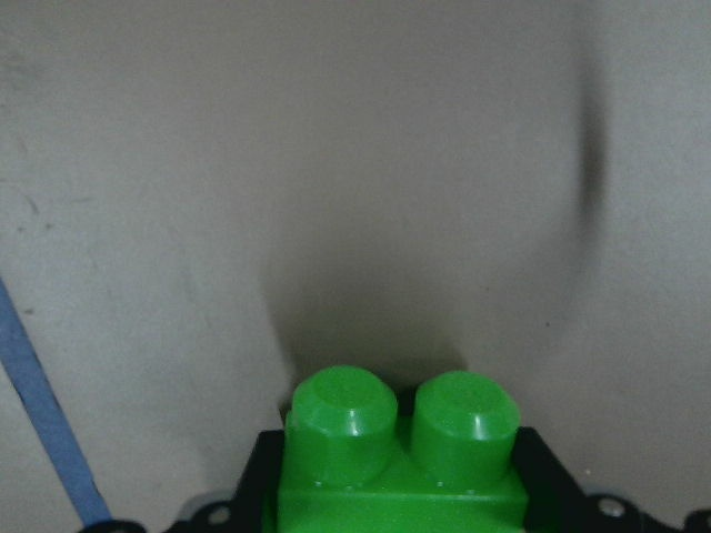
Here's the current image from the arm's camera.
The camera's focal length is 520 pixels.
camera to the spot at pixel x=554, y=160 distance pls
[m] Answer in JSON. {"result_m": 0.126}
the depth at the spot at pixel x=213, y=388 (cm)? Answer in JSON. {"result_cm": 14.8}
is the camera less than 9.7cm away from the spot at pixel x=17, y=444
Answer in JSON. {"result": false}
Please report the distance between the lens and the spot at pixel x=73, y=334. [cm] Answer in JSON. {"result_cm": 13.9}
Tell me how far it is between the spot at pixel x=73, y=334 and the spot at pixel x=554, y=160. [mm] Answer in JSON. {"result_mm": 133}
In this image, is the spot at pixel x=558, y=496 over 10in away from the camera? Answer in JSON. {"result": false}
